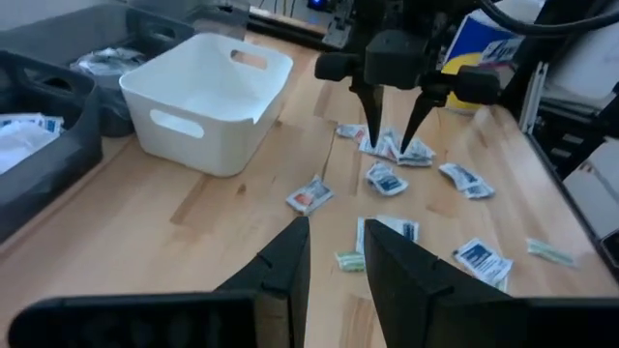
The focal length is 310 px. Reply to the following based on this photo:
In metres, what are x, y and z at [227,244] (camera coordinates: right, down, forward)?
(-0.083, 0.066, 0.307)

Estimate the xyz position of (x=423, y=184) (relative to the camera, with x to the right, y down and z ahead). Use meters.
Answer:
(0.155, 0.010, 0.438)

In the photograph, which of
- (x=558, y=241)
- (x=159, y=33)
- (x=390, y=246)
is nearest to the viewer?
(x=390, y=246)

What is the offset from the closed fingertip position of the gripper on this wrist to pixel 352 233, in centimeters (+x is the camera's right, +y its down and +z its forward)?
(3.5, 4.3, 23.9)

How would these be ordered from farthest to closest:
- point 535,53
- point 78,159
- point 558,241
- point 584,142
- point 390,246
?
1. point 584,142
2. point 535,53
3. point 558,241
4. point 78,159
5. point 390,246

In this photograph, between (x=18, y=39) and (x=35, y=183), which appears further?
(x=18, y=39)

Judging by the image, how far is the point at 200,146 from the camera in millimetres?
345

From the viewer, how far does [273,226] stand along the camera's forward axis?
1.094 feet

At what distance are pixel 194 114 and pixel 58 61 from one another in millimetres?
223

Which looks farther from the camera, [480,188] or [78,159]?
[480,188]

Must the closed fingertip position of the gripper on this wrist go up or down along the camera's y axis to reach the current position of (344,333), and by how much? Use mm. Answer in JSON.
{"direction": "down", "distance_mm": 115}

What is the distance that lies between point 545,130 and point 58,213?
0.93 m

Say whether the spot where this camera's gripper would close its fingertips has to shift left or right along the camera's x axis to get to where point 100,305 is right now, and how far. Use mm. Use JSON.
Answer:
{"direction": "left", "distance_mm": 34}

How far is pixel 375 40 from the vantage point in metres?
0.27

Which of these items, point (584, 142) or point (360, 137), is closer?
point (360, 137)

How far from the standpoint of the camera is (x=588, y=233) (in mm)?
432

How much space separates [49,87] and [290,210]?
0.963 ft

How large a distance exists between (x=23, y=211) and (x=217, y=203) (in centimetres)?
16.5

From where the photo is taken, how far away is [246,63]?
503mm

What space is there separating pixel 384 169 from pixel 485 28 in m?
0.34

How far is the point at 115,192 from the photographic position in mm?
323

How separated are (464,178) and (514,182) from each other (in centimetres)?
9.5

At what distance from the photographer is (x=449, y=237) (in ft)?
1.23

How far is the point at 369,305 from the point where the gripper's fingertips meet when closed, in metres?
0.21

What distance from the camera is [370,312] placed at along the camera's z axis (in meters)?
0.29

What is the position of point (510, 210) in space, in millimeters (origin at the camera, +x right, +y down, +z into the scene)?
(278, 46, 437)

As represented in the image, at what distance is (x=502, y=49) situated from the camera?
566 millimetres
